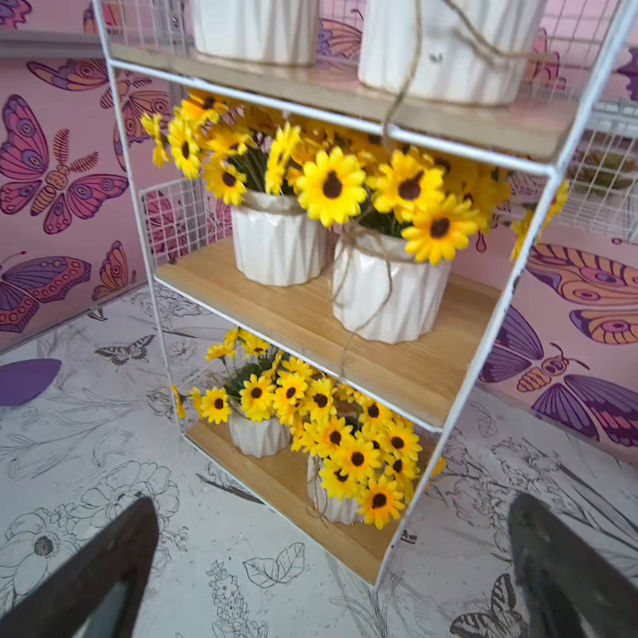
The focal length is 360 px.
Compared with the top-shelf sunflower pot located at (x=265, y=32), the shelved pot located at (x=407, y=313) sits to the right in the photo.
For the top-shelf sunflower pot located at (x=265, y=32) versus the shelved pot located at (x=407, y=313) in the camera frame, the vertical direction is up.
